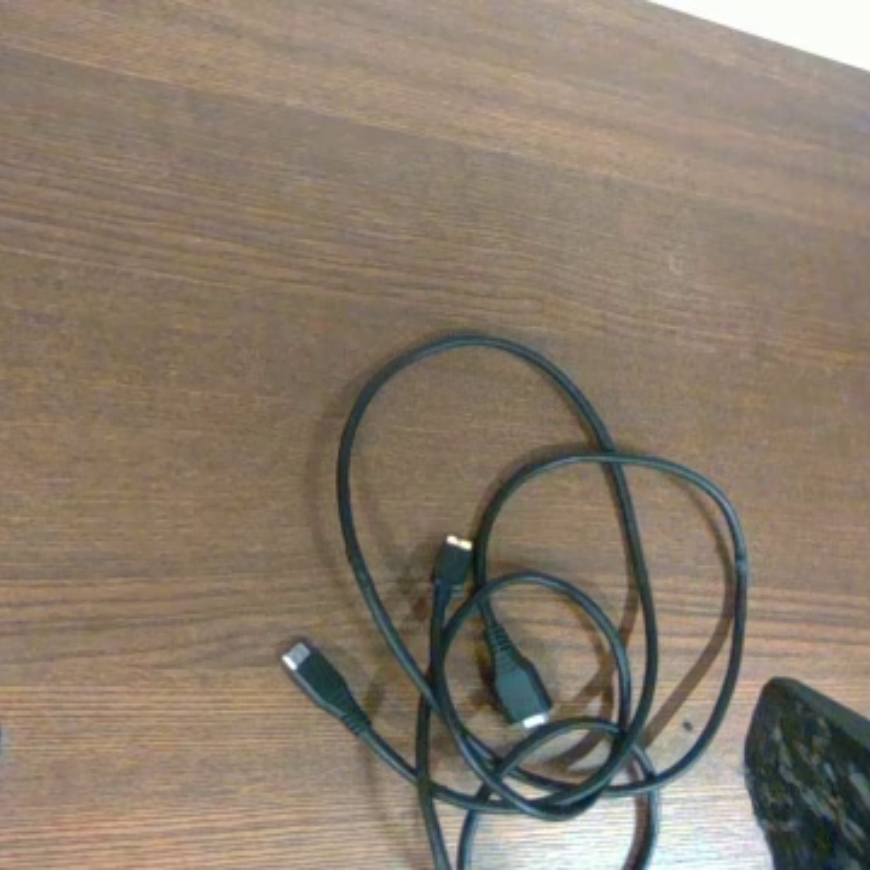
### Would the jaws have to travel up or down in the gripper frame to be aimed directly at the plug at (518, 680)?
down

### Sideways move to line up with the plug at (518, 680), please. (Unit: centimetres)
5.8 to the right

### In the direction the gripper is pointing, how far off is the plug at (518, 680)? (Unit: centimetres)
19.4

